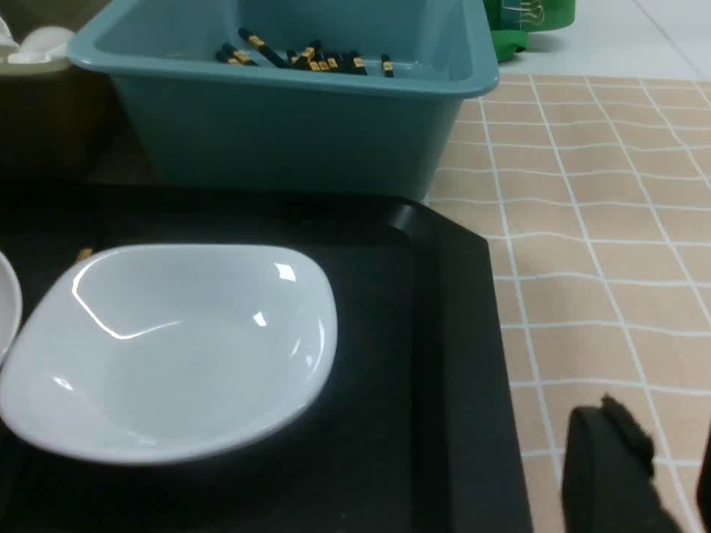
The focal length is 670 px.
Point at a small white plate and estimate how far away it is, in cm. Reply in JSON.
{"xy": [171, 360], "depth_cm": 31.1}
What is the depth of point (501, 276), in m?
0.389
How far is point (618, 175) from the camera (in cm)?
48.9
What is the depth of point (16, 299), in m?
0.329
